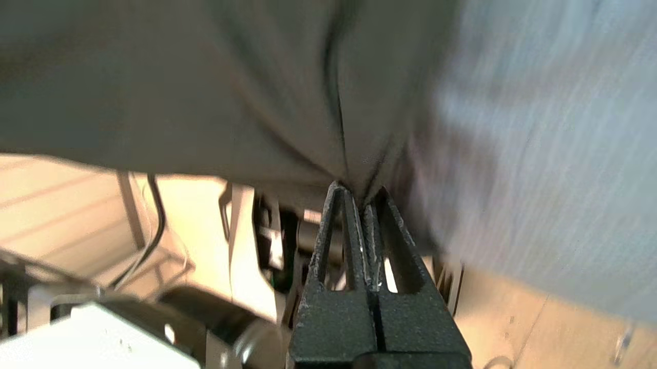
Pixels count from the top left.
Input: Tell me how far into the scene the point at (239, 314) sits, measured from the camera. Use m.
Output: approx. 0.422 m
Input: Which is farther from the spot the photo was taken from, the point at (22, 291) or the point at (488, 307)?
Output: the point at (488, 307)
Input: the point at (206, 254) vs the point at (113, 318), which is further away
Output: the point at (206, 254)
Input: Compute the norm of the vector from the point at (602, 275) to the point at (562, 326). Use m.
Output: approx. 0.694 m
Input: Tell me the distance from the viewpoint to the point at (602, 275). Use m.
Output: approx. 0.160 m
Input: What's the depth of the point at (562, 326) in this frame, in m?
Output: approx. 0.696 m
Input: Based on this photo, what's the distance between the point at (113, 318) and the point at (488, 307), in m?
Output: approx. 0.746 m
